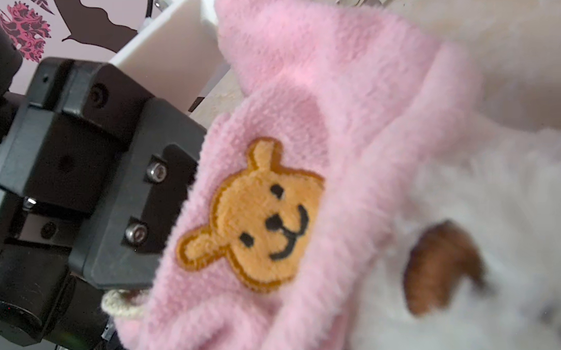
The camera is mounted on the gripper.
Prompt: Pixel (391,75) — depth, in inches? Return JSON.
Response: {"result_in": 3.0}

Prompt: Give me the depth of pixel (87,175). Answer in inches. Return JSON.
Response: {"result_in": 4.5}

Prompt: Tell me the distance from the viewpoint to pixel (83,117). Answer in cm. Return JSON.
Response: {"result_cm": 10.2}

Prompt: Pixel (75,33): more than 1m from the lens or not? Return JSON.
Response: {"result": false}

